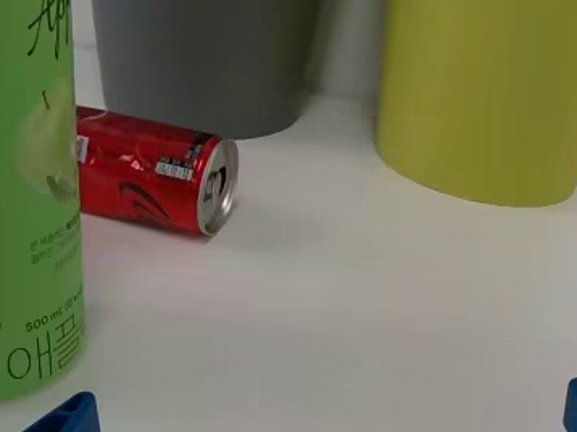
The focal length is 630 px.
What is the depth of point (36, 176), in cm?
19.5
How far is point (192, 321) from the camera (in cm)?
27.5
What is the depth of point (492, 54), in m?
0.381
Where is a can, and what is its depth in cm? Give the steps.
Position in the image: (118, 166)
Endpoints: (142, 222), (161, 124)
Size in the image = √((161 − 142)² + (222 − 124)²) = 100 px
Actual size ≈ 5.2 cm
Distance = focal length × actual size / size in the image = 630 × 5.2 / 100 = 32.8 cm
